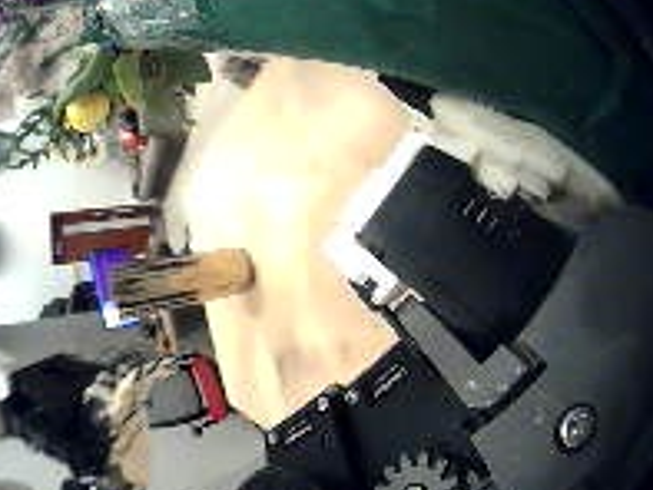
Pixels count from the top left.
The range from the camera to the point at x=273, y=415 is 55.1 cm.
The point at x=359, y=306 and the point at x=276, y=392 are 34.5 cm apart.
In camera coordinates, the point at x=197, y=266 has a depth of 42.0 cm.
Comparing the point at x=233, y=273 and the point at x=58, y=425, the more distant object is the point at x=233, y=273.
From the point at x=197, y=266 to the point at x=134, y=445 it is 31.4 cm.
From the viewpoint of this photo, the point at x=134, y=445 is 17.0 cm away.
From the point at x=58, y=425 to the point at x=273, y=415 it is 51.5 cm.
